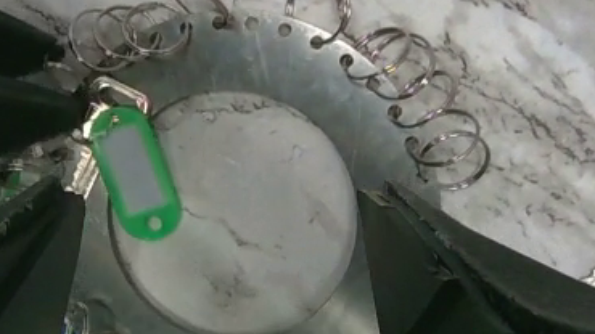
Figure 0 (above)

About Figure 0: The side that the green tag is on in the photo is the left.
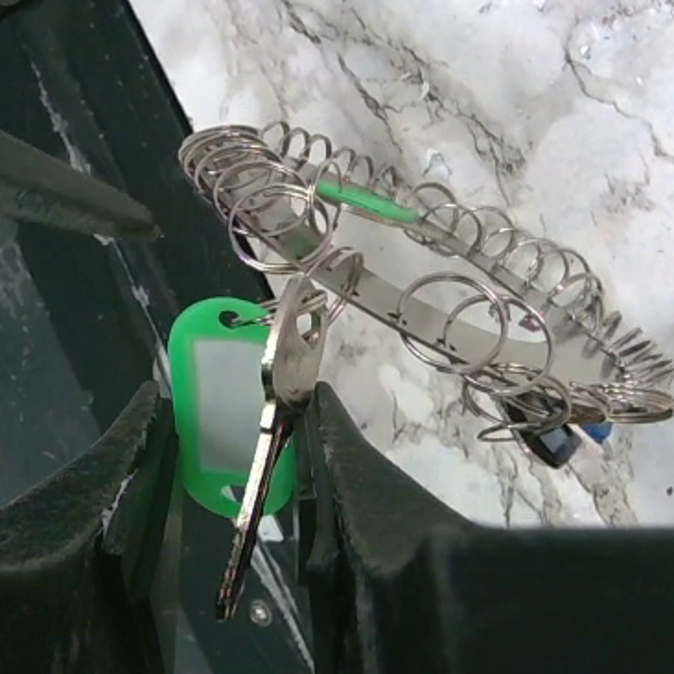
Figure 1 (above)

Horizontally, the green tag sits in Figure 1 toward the left.
